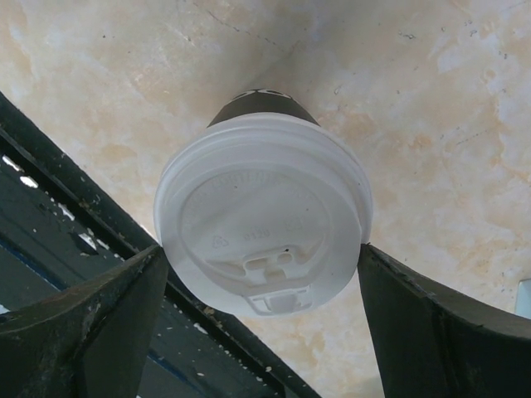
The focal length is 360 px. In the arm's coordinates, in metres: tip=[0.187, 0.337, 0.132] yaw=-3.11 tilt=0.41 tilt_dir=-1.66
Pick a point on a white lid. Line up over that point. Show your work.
White lid: pixel (262, 203)
Where the gripper would land: (261, 250)
Gap right in the image ~ 0.000 m
Gap up in the image ~ 0.027 m
Image right, in the arm's axes = (cos(yaw), sin(yaw)) = (cos(-3.11), sin(-3.11)) = (-1.000, -0.032)
Image up, in the arm's axes = (-sin(yaw), cos(yaw)) = (0.032, -1.000)
Move = gap right * image right + gap up * image up = 0.000 * (-1.000, -0.032) + 0.027 * (0.032, -1.000) = (0.001, -0.027) m
Target = tip + move = (0.187, 0.337) + (0.001, -0.027) = (0.188, 0.310) m
Length of the move = sqrt(0.001**2 + (-0.027)**2) = 0.027 m
Lined up before the move (within 0.02 m)? 0.027 >= 0.02, so no
